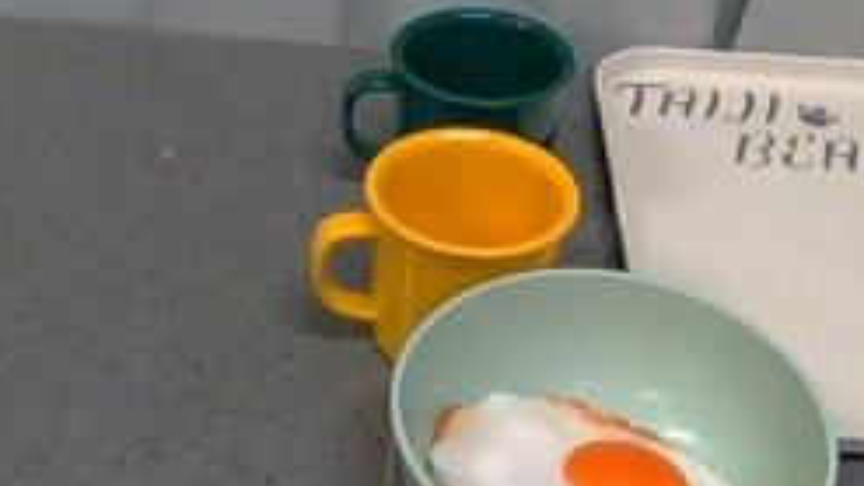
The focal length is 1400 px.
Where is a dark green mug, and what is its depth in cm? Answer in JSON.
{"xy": [473, 68], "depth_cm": 60.3}
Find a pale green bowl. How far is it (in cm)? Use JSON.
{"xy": [631, 347], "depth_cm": 47.2}
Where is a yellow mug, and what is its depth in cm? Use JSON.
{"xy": [473, 208], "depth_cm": 52.3}
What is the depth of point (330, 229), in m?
0.497
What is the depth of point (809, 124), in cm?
66.8
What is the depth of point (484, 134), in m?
0.520
